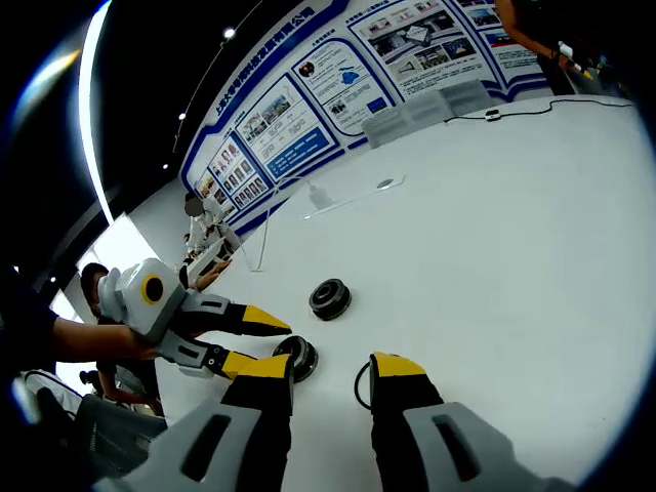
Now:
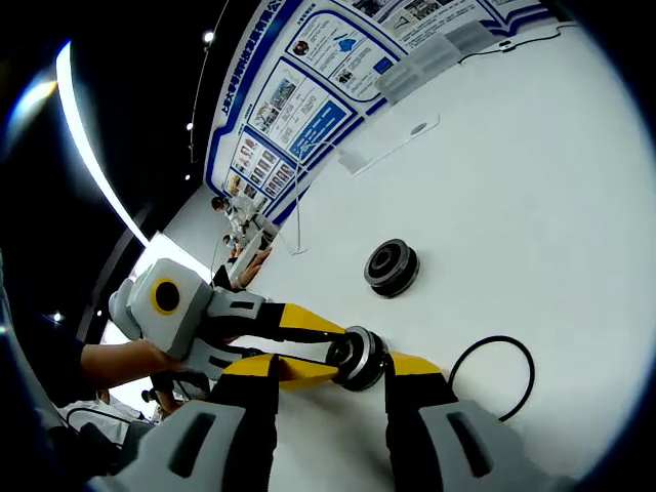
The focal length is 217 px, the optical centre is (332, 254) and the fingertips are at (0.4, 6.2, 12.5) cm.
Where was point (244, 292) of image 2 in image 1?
[209, 294]
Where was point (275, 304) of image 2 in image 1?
[238, 305]
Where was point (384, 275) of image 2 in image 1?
[323, 303]
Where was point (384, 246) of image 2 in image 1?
[327, 282]
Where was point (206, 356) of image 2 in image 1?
[176, 345]
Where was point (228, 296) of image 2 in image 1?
[198, 296]
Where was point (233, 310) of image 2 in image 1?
[203, 307]
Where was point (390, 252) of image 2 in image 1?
[330, 287]
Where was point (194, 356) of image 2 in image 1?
[165, 343]
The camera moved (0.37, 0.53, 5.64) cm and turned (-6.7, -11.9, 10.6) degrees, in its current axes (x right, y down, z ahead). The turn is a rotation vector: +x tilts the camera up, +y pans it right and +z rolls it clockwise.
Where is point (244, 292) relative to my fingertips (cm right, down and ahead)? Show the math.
Match in image 1: (209, 294)
Lens distortion: too large to triangulate
Depth by eye ≈ 17.3 cm
Right of the camera ≈ -7.5 cm
Down from the camera ≈ 3.3 cm
From the fingertips = (right, down, depth) - fingertips = (-7.5, 3.3, 17.3) - (0.4, 6.2, 12.5) = (-7.9, -2.9, 4.8) cm
Between the fingers? no
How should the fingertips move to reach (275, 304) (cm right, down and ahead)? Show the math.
Match in image 1: (238, 305)
Lens distortion: too large to triangulate
Depth by eye ≈ 15.6 cm
Right of the camera ≈ -4.3 cm
Down from the camera ≈ 3.8 cm
From the fingertips = (right, down, depth) - fingertips = (-4.3, 3.8, 15.6) - (0.4, 6.2, 12.5) = (-4.7, -2.4, 3.1) cm
Between the fingers? no
